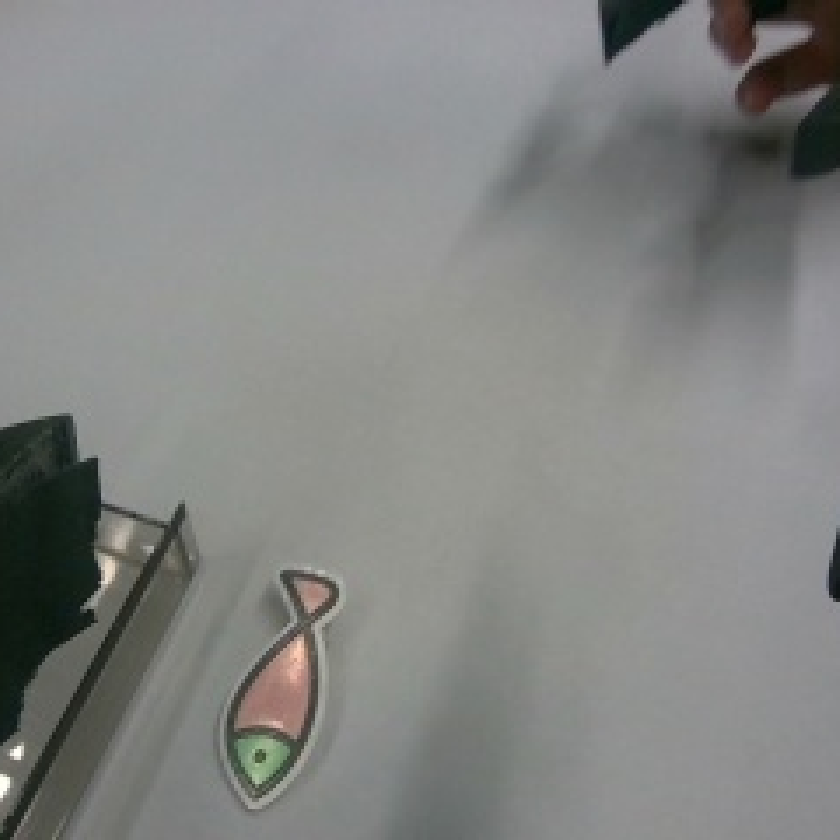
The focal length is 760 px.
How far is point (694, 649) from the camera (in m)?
0.200
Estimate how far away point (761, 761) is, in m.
0.184
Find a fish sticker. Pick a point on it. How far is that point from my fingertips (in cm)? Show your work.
Where the fingertips would meet: at (453, 471), depth ≈ 11.4 cm
Fish sticker: at (278, 684), depth ≈ 18.7 cm
Forward = object depth − fingertip depth = 18.7 − 11.4 = 7.3 cm
Right of the fingertips ≈ -3.7 cm
Down from the fingertips ≈ 5.8 cm
Total distance = √(forward² + right² + down²) = √(7.3² + (-3.7)² + 5.8²) = 10.0 cm
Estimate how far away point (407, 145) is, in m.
0.337
